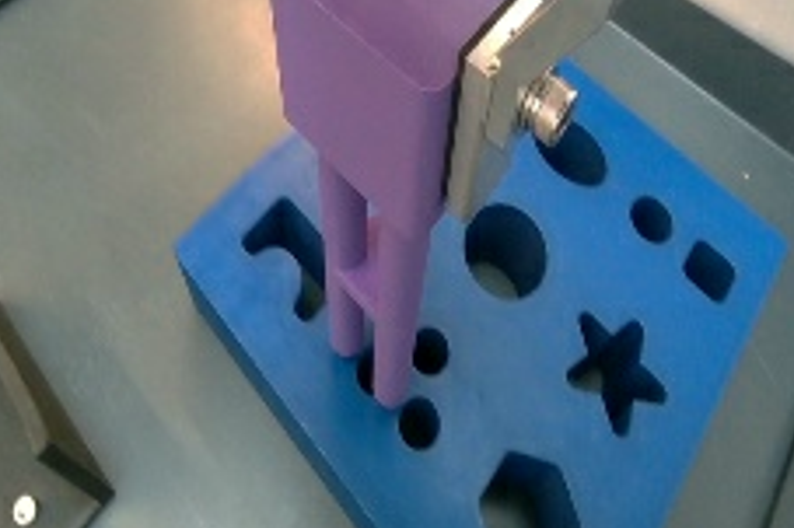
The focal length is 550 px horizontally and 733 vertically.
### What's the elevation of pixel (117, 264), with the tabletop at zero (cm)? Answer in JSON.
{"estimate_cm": 0.0}

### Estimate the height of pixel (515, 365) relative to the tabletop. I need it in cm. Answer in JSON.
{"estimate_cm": 5.1}

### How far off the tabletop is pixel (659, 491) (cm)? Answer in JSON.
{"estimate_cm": 5.1}

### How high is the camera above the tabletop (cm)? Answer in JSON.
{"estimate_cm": 29.7}

